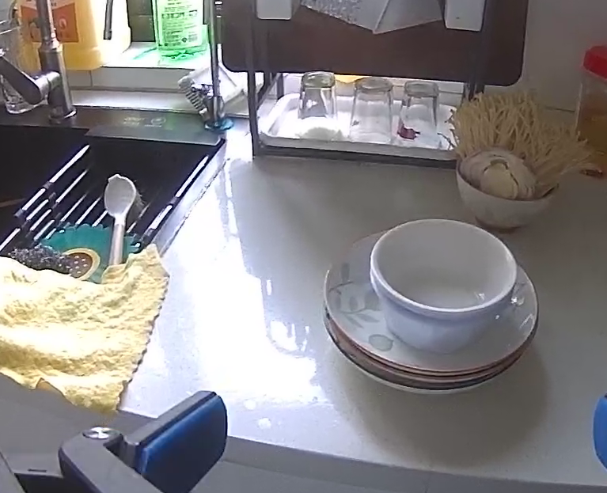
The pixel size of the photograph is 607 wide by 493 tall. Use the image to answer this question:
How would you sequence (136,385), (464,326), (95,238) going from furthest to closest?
1. (95,238)
2. (136,385)
3. (464,326)

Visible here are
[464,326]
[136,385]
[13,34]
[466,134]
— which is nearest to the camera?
[464,326]

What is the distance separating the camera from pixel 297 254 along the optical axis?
0.630m

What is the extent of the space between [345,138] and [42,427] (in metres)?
0.524

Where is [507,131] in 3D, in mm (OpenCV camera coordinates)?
(225, -130, 627)

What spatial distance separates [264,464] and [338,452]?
0.068 meters

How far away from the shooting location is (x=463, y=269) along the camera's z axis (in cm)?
51.3

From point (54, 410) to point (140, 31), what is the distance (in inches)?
30.73

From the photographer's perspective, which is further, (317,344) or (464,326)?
(317,344)

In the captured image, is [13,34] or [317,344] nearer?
[317,344]

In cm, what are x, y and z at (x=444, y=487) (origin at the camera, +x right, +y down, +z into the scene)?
(10.4, 18.7, 42.4)

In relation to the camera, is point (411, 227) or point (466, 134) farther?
point (466, 134)

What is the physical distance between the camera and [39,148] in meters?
0.932

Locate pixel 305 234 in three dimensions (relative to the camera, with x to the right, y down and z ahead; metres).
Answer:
(0.002, -0.013, 0.657)

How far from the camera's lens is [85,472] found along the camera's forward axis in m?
0.083

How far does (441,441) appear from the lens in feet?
1.434

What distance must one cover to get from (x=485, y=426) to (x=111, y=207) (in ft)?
1.935

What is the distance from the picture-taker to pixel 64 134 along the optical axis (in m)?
0.899

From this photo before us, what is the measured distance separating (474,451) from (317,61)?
53.7 cm

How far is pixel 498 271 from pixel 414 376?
0.385 ft

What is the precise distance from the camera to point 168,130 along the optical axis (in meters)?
0.868

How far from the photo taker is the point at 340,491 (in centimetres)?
45.9

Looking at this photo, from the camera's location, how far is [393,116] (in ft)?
2.615
